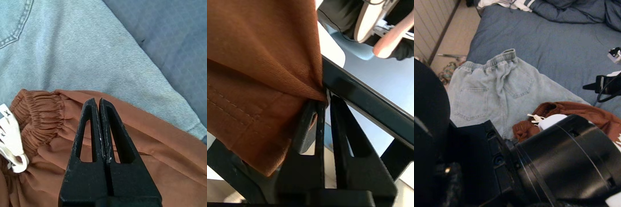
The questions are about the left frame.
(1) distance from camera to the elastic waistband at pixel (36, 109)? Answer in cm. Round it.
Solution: 21 centimetres
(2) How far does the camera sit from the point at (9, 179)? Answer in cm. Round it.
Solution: 24 centimetres
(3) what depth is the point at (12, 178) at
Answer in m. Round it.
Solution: 0.24 metres
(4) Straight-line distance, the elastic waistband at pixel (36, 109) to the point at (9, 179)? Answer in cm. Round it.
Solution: 11 centimetres
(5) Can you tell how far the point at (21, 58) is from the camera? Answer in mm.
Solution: 282 millimetres
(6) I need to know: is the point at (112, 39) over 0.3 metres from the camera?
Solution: nope
